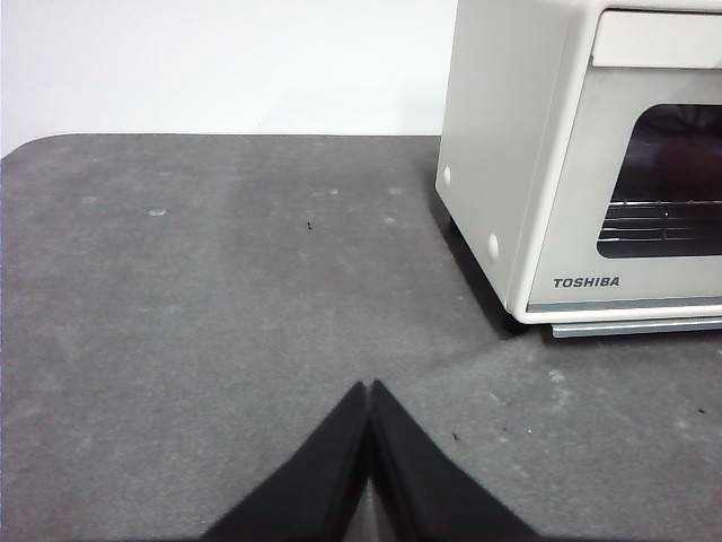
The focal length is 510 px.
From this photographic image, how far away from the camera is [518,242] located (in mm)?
303

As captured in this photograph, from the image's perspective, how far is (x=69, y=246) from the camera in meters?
0.422

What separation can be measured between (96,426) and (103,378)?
3.6 centimetres

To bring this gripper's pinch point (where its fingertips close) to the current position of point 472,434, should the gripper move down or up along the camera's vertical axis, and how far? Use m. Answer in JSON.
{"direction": "down", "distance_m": 0.057}

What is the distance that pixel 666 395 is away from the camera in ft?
1.001

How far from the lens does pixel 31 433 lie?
0.862 feet

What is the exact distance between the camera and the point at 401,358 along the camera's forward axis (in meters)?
0.323

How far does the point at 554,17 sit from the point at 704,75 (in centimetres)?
7.7

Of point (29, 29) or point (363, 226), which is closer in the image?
point (363, 226)

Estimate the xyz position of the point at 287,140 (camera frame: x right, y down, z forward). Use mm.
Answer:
(-110, -174, 681)

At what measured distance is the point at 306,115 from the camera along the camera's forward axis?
26.60 inches

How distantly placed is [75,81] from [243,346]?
1.608 feet

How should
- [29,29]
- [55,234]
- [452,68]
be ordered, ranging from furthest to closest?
[29,29]
[55,234]
[452,68]

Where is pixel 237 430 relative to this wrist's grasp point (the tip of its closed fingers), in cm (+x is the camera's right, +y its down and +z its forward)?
(-7.0, 5.4, 14.6)

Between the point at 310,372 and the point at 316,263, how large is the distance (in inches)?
5.03

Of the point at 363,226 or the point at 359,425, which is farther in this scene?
the point at 363,226

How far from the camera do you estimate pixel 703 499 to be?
0.804 feet

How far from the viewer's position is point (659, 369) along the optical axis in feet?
1.062

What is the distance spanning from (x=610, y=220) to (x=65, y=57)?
62.9cm

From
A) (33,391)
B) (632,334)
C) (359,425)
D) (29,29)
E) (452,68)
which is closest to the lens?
(359,425)

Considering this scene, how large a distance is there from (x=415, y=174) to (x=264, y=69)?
234 millimetres

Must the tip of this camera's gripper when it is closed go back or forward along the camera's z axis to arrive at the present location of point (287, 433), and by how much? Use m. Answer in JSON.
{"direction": "forward", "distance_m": 0.146}

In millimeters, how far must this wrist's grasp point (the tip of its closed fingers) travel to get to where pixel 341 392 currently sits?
178

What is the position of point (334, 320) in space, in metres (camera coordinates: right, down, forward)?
(-0.024, 0.034, 0.354)

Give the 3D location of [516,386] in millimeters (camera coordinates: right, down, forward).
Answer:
(87, 68, 306)

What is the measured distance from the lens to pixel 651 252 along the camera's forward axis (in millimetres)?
307

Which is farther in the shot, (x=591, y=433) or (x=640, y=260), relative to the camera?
(x=640, y=260)
